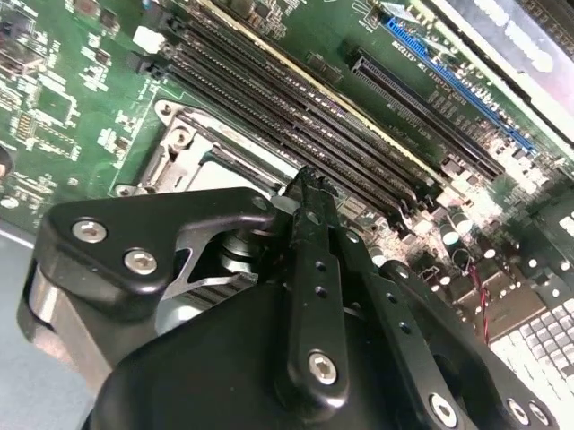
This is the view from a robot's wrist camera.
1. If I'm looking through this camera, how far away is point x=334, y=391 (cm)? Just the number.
5.9
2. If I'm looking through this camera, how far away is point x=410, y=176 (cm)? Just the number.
17.7
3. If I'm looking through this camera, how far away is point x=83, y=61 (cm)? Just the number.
15.6
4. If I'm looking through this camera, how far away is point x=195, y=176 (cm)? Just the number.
17.8
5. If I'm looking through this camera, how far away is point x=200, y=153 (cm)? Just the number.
17.1
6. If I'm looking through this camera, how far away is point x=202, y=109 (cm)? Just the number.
16.5
